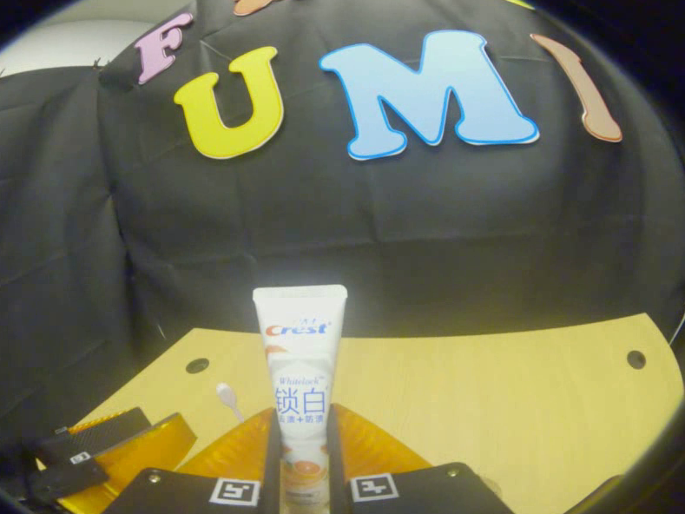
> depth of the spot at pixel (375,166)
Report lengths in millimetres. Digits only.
507
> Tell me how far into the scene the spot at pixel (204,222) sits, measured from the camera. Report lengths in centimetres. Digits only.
66.3
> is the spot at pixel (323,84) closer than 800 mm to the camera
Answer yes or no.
yes
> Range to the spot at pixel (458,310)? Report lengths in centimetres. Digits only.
52.7
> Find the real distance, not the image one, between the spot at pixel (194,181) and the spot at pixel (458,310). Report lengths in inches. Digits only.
28.1
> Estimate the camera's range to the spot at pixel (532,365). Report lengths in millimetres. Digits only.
348
